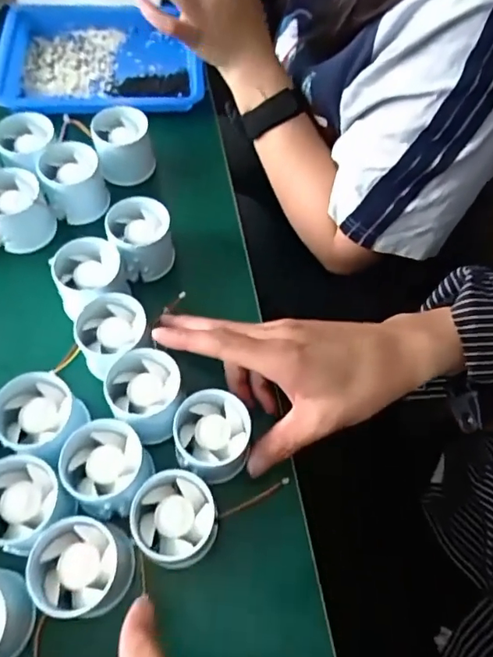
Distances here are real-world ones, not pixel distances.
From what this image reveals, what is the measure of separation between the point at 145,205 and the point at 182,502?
0.243 metres

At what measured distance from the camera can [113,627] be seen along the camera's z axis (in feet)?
1.148

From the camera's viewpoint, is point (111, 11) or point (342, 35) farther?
point (111, 11)

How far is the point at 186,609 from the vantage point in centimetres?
34.5

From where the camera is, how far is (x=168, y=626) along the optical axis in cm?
33.7

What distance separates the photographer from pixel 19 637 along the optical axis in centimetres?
33.1

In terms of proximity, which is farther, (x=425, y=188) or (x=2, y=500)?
(x=425, y=188)

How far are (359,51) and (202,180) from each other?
29.5 centimetres

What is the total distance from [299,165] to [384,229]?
101 mm

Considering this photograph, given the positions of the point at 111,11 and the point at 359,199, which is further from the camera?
the point at 111,11

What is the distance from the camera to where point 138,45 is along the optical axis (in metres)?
0.603

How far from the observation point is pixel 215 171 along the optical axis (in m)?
0.655

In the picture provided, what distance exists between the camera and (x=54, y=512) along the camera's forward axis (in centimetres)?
32.5

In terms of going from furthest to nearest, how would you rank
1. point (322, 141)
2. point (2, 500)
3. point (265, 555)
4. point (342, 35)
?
point (322, 141) → point (342, 35) → point (265, 555) → point (2, 500)

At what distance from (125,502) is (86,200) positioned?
265 mm

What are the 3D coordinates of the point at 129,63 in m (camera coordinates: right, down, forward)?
(-0.138, -0.312, 0.588)

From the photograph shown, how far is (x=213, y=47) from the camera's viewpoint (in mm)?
433

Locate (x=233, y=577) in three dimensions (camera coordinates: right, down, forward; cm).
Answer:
(-0.9, 17.1, 35.9)

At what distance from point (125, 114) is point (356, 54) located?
0.719 ft

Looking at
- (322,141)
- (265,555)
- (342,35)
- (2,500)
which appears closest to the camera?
(2,500)

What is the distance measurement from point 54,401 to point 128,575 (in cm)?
12.6

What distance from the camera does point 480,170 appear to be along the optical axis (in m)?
0.408

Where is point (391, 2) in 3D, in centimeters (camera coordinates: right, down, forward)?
(10.6, -23.9, 36.0)
